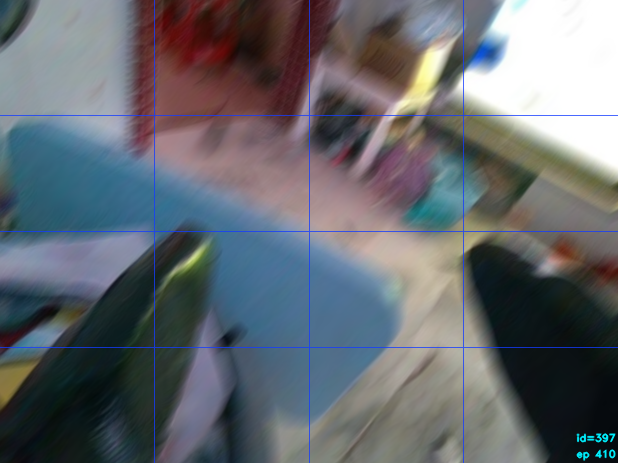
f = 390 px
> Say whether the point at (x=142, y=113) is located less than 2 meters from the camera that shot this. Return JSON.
{"value": true}
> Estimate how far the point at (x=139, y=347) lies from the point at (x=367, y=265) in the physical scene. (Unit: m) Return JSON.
{"value_m": 0.261}
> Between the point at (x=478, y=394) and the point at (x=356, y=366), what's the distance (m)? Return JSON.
{"value_m": 0.901}
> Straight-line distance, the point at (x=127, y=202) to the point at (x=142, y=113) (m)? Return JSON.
{"value_m": 1.028}
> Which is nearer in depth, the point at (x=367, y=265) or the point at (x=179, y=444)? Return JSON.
{"value": "point at (x=179, y=444)"}
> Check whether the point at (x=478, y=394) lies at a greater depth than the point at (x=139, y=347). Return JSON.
{"value": true}
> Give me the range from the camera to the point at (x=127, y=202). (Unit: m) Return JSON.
{"value_m": 0.328}
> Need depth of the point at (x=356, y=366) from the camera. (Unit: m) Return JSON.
{"value_m": 0.321}
